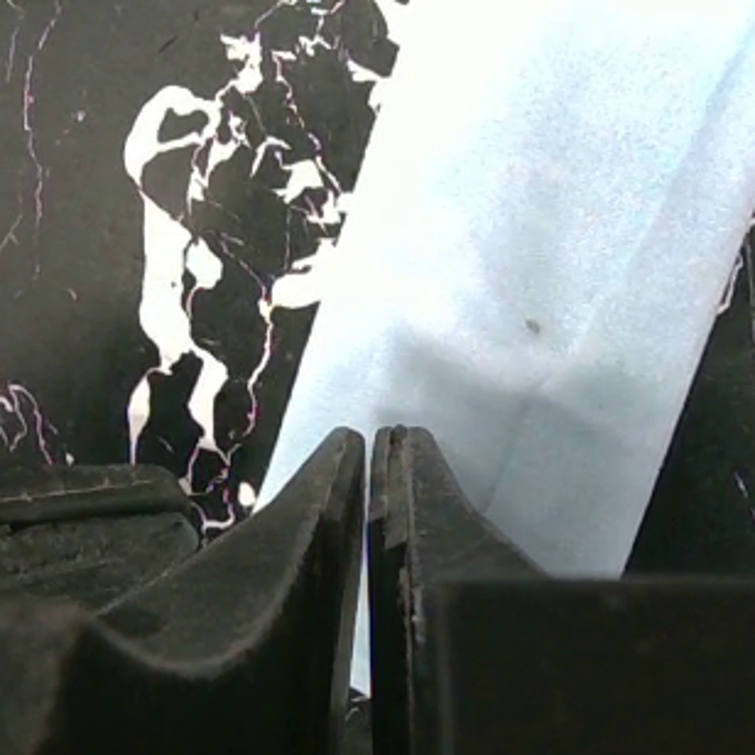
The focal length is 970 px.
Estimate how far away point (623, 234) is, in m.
0.140
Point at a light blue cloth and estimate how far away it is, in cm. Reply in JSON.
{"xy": [606, 55], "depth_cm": 13.8}
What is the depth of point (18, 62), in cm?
17.8
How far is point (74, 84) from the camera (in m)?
0.174
